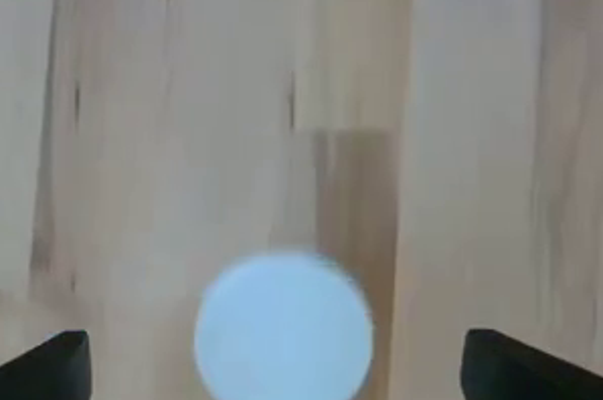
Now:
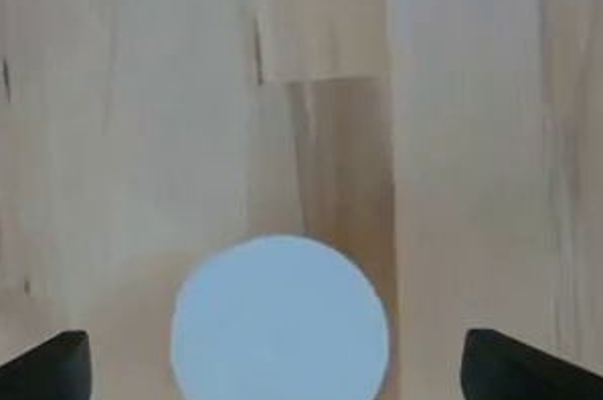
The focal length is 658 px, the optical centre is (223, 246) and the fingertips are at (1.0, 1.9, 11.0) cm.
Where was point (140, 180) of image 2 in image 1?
[180, 202]
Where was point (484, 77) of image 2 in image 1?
[484, 143]
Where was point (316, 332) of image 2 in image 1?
[316, 335]
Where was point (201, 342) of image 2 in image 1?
[222, 334]
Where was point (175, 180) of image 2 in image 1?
[209, 205]
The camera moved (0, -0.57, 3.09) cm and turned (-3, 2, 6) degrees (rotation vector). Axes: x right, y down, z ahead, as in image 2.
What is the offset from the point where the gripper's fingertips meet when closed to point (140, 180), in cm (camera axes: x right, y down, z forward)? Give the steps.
Same point in image 1: (180, 202)
Lens distortion: small, but the point shifts too little to triangulate reliably
Depth: about 20.3 cm
Right of the camera = (x - centre x) * depth / focal length = (140 - 223) * 20.3 / 658 = -2.6 cm
Down from the camera = (y - centre y) * depth / focal length = (180 - 246) * 20.3 / 658 = -2.0 cm
Offset = (right, down, depth) - fingertips = (-2.6, -2.0, 20.3) - (1.0, 1.9, 11.0) = (-3.6, -3.9, 9.3) cm
Between the fingers? no
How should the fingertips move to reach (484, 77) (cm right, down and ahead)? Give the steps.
Same point in image 1: (484, 143)
Lens distortion: small
Without the rotation = (484, 143) rotated by (3, -2, -6) degrees = (447, 83)
Disparity in x = 447 - 484 = -37 px
Pixels from centre = 447 - 223 = 224 px
Depth = (focal length * move right - pixels from centre * move ahead) / disparity = (658 * 0 - 224 * 3.09) / (-37) = (0 - 692.16) / (-37) = -692.16 / (-37) = 18.7 cm
Right of the camera = (x - centre x) * depth / focal length = (484 - 223) * 18.7 / 658 = 7.4 cm
Down from the camera = (y - centre y) * depth / focal length = (77 - 246) * 18.7 / 658 = -4.8 cm
Offset = (right, down, depth) - fingertips = (7.4, -4.8, 18.7) - (1.0, 1.9, 11.0) = (6.4, -6.7, 7.7) cm
Between the fingers? no
